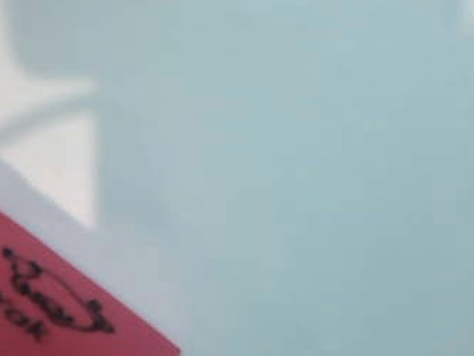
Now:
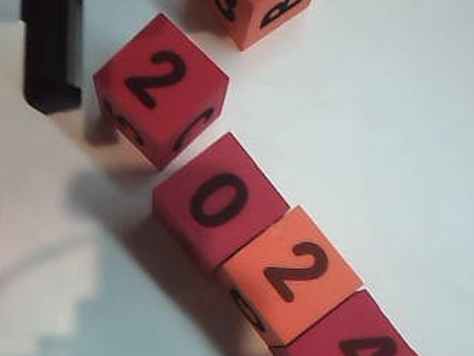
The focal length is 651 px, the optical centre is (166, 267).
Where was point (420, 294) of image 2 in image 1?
[139, 76]
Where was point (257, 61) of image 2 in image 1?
out of view
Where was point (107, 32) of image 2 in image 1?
out of view
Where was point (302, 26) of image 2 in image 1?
out of view
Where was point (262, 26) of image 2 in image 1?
out of view
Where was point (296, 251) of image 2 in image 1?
out of view
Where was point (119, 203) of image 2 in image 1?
out of view
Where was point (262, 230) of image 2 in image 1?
out of view
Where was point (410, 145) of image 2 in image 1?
out of view
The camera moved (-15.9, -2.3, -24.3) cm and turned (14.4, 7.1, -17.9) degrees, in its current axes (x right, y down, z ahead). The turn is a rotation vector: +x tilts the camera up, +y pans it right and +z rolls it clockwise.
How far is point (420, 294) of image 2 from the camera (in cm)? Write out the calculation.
Same point in image 1: (139, 76)
Lens distortion: small
Corrected for the turn = (139, 76) rotated by (-14.4, -7.1, 17.9) degrees = (95, 230)
Shift in x = 95 - 420 = -325 px
Pixels from centre = 95 - 166 = -71 px
Depth = (focal length * move right - pixels from centre * move ahead) / shift = (651 * (-15.9) - (-71) * (-24.3)) / (-325) = (-10350.9 - 1725.3) / (-325) = -12076.2 / (-325) = 37.2 cm
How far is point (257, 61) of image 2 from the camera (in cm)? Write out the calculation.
Same point in image 1: out of view, so can't triangulate
Depth by eye ≈ 39.0 cm
